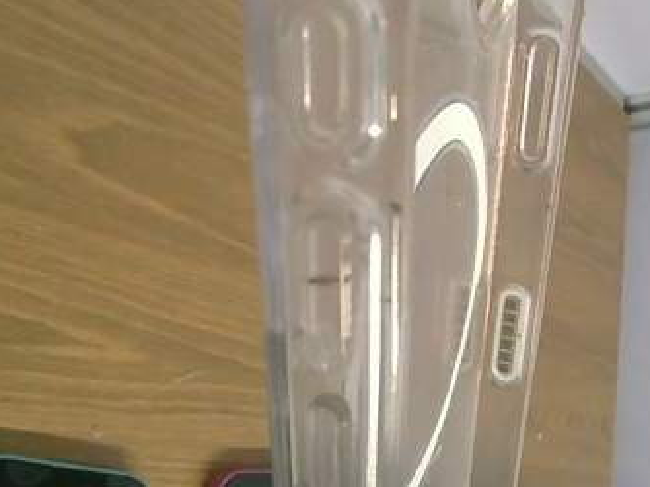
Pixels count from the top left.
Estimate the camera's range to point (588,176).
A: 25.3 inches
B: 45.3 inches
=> A
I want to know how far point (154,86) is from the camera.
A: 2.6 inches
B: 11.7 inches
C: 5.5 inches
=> B
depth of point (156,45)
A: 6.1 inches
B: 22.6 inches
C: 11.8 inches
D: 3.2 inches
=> C
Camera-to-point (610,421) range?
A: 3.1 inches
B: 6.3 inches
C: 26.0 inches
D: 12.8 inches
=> C
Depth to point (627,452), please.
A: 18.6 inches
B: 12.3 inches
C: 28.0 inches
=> C
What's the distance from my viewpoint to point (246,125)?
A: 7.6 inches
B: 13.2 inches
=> B
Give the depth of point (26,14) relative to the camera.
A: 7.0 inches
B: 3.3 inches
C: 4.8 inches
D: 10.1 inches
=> D
